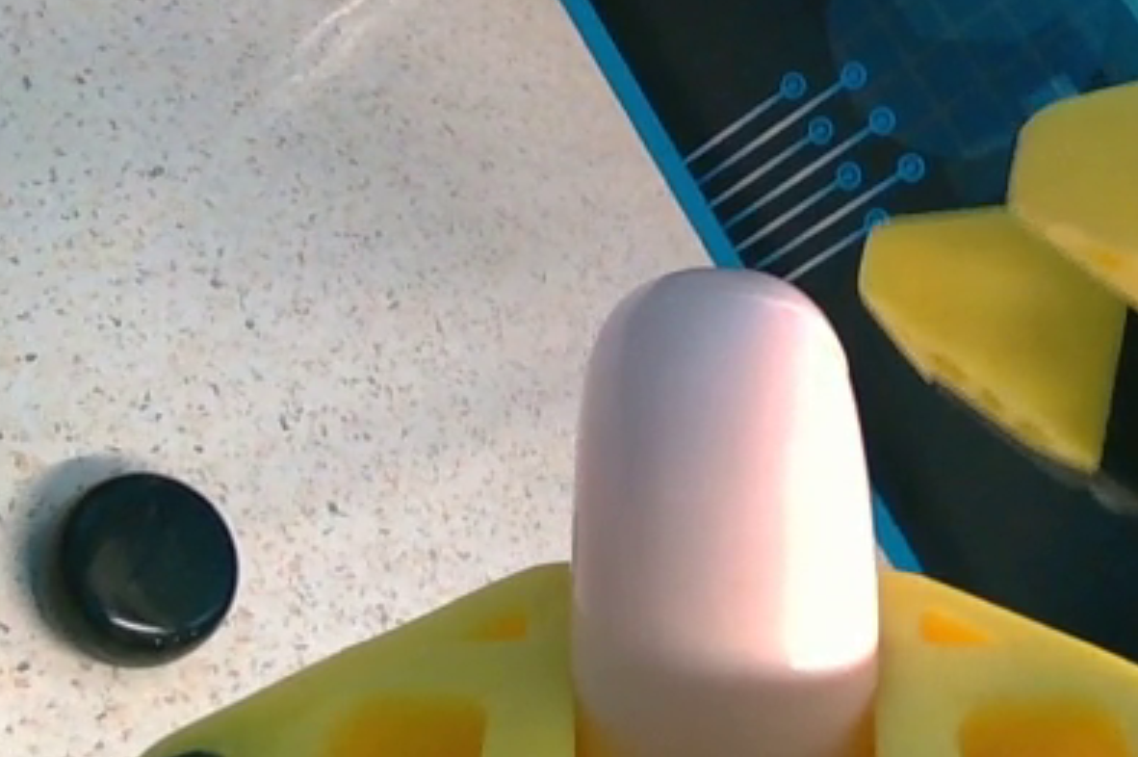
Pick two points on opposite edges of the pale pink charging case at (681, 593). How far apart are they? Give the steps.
Physical size ≈ 1.9 cm
Edge pixels: (573, 593), (876, 593)
Size in pixels = 876 - 573 = 303 px
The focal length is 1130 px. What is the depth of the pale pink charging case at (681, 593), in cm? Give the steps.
Depth = focal length · physical size / size in pixels = 1130 · 1.9 / 303 = 7.1 cm
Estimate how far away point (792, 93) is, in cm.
77.7
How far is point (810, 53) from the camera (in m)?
0.771
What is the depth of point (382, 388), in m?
0.410
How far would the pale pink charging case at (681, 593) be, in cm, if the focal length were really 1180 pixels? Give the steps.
Depth = focal length · physical size / size in pixels = 1180 · 1.9 / 303 = 7.4 cm
